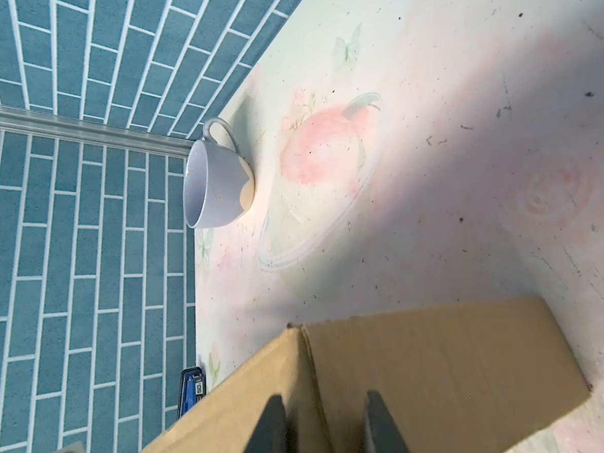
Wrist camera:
the box at column 473, row 371 approach depth from the gripper tips ... 26 mm
required lateral move for the white mug at column 219, row 178 ... Left
end effector to the white mug at column 219, row 178 axial ... 369 mm
lateral move to align with the box at column 473, row 371 ... Right 56 mm
